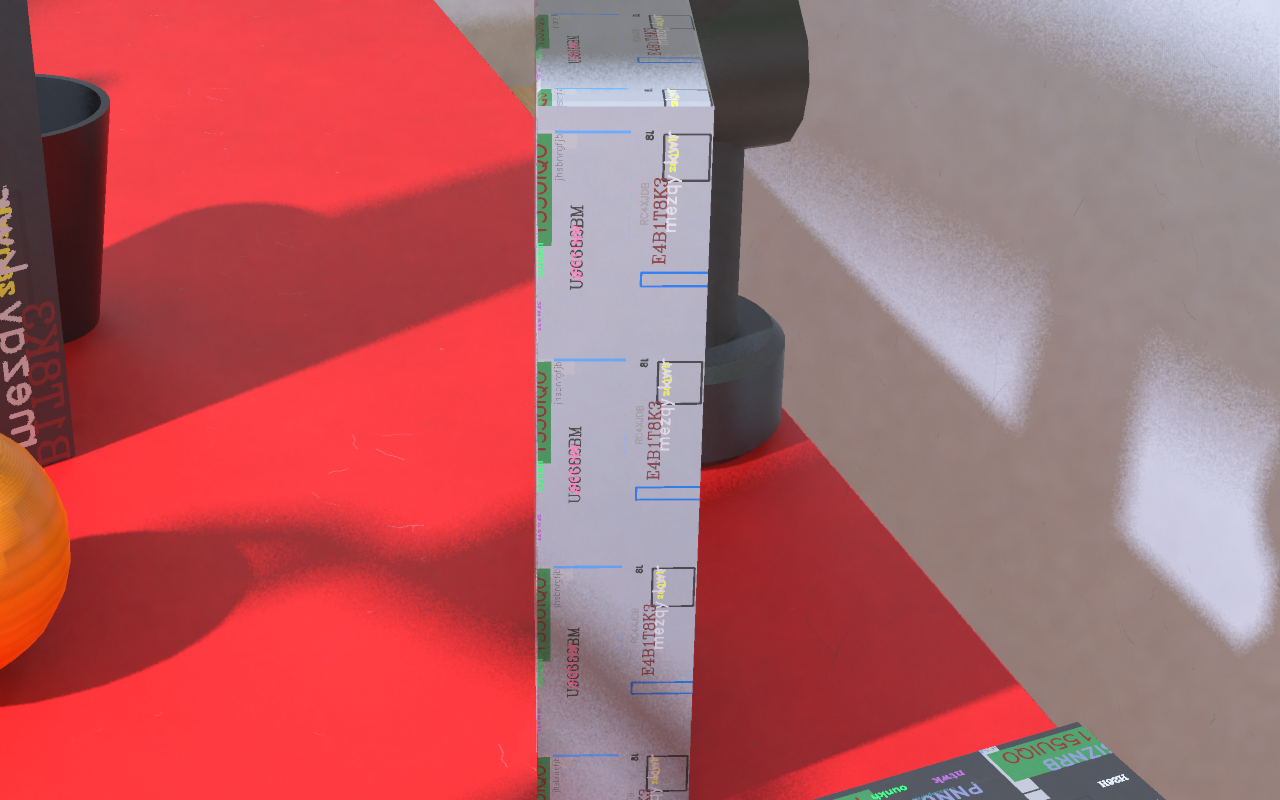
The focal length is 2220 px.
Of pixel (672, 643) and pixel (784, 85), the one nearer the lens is pixel (672, 643).
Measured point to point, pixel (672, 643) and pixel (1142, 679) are 0.79 meters apart.
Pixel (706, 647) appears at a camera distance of 0.61 meters.
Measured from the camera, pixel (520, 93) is 2.95 meters away.
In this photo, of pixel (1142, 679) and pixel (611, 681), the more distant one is pixel (1142, 679).
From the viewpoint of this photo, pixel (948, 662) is 0.60 meters away.
